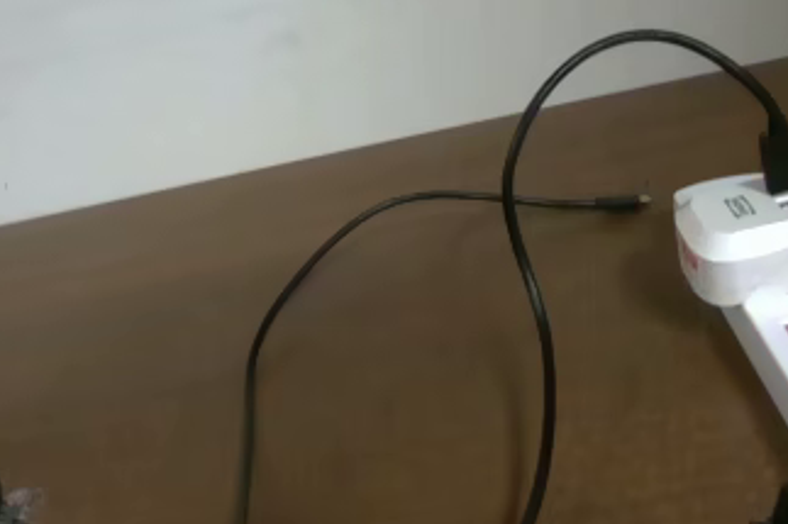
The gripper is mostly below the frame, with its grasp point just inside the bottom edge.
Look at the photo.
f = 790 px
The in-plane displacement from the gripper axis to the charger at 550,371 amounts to 2.8 inches to the right and 5.6 inches down.
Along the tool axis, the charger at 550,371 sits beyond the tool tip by 9.1 inches.
